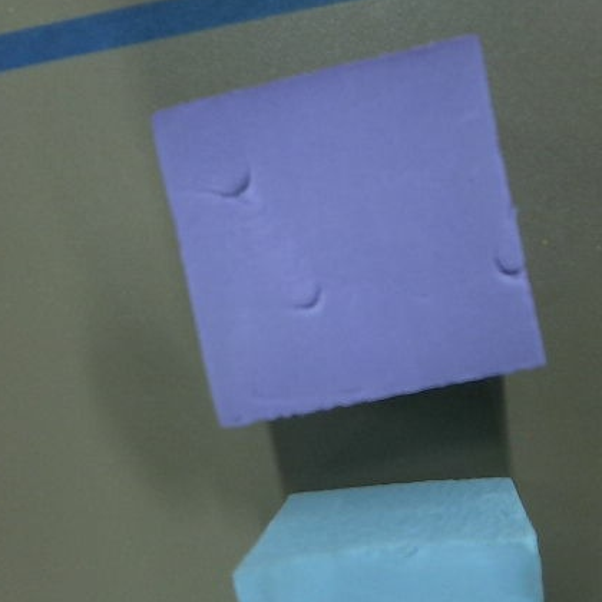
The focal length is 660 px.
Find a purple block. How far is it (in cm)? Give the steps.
Position in the image: (344, 212)
Edge pixels: (313, 73), (382, 397)
Apparent span = sqrt((382 - 313)**2 + (397 - 73)**2) = 331 px
True span ~ 5.9 cm
Distance from the camera = focal length * true span / apparent span = 660 * 5.9 / 331 = 11.8 cm
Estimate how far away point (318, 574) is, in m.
0.133
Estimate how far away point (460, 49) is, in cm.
11.5
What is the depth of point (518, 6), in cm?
17.1
